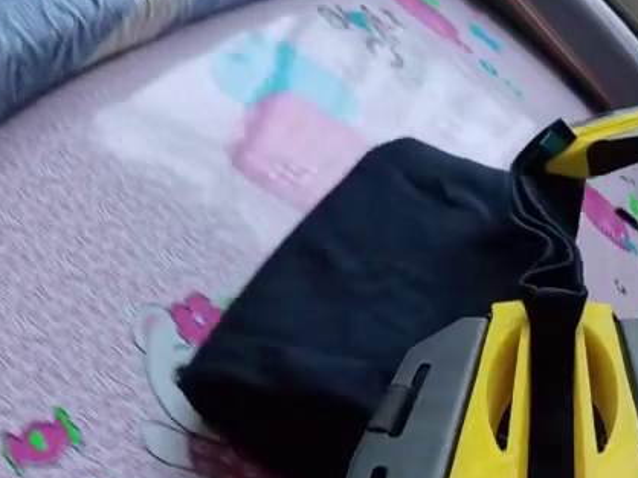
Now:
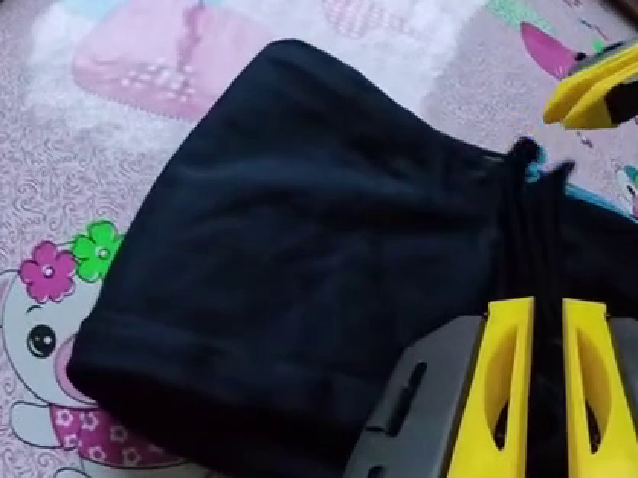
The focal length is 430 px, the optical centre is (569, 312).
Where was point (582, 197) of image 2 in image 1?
hidden
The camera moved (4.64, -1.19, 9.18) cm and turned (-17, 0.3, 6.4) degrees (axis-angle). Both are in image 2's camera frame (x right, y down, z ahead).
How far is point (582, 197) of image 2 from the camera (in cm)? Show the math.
Same point in image 1: hidden, so can't triangulate
Depth ~ 46.7 cm
